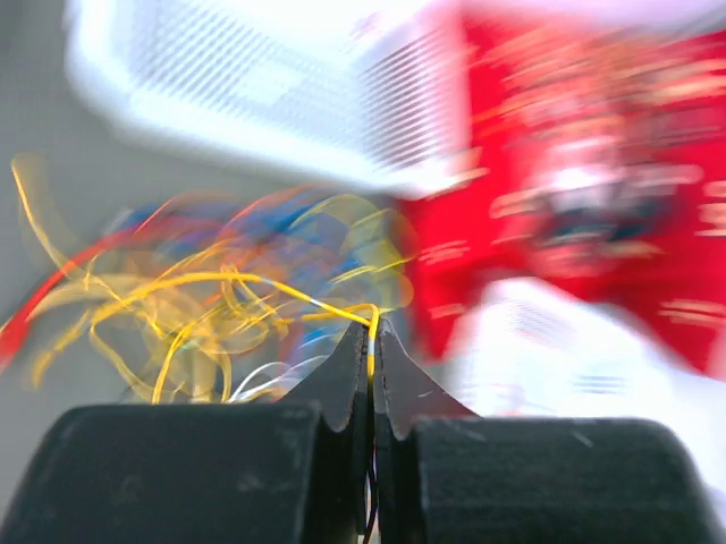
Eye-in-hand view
How far away from the viewer does pixel (x=401, y=87) sit? Roughly is fine.
=> Somewhere near 541 millimetres.
Could you check which is nearer to the camera, pixel (x=279, y=278) or pixel (x=386, y=158)?
=> The closer one is pixel (x=279, y=278).
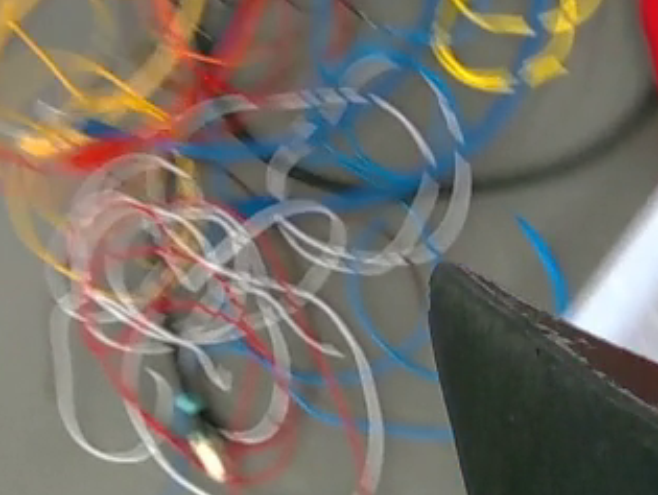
How far away from the viewer does pixel (x=232, y=299) sit? Roughly is fine.
=> Somewhere near 450 millimetres.
Could you check which is nearer to the camera, pixel (x=494, y=364) or pixel (x=61, y=485)?
=> The closer one is pixel (x=494, y=364).
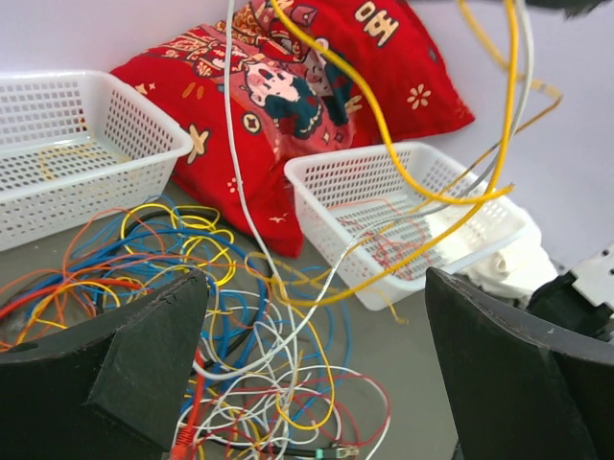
How far away from the viewer does pixel (x=160, y=195) sit? Roughly is fine.
=> Somewhere near 554 millimetres.
Could you check which is nearer to the camera, pixel (x=526, y=162) or pixel (x=259, y=165)?
=> The closer one is pixel (x=259, y=165).
